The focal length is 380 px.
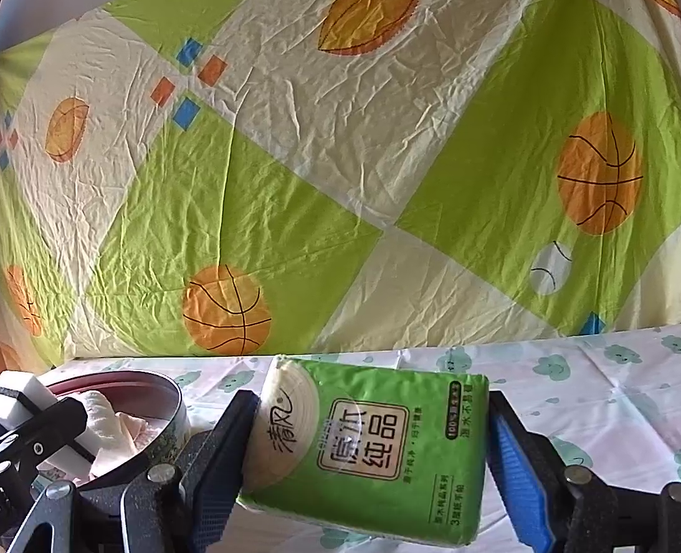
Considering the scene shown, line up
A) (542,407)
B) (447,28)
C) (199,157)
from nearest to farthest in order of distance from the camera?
1. (542,407)
2. (447,28)
3. (199,157)

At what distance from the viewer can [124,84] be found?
49.4 cm

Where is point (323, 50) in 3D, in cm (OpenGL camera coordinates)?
(-2.6, 29.1, -43.1)

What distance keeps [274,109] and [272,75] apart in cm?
5.1

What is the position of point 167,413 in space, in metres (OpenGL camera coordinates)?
(-0.187, -0.143, -0.360)

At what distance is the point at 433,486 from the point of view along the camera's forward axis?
0.270 feet

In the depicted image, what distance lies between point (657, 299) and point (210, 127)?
0.669 meters

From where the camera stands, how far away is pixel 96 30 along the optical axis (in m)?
0.489

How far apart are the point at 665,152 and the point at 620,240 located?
147 mm

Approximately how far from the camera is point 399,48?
0.412 metres

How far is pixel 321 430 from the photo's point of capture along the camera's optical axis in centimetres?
9.7

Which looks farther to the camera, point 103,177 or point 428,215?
point 103,177

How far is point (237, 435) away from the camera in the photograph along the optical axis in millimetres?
91

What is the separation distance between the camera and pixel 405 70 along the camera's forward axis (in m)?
0.418

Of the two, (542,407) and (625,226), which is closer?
(542,407)

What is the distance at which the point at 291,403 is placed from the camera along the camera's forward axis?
0.104 meters

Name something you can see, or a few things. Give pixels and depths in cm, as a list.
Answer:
- green tissue pack (372, 456): 9.0 cm

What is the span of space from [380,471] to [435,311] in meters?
0.425
